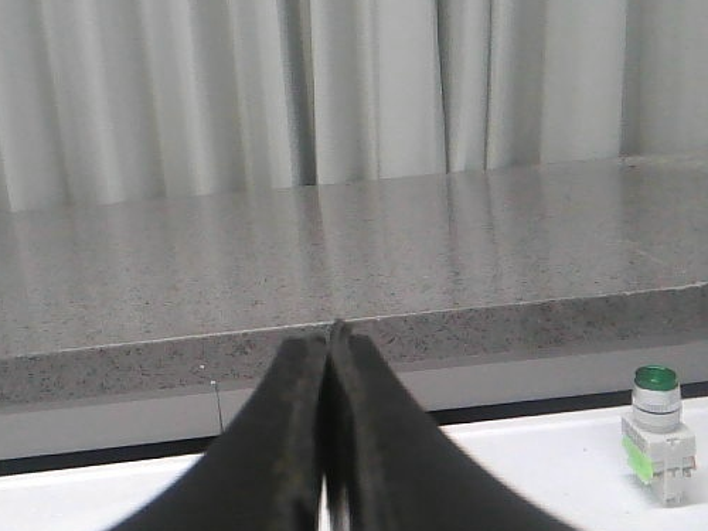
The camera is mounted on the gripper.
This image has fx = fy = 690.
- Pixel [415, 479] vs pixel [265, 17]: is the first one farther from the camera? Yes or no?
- no
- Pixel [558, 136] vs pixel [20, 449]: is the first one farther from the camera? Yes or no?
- yes
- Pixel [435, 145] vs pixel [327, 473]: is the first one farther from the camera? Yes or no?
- yes
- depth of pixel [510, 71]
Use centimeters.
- 109.7 cm
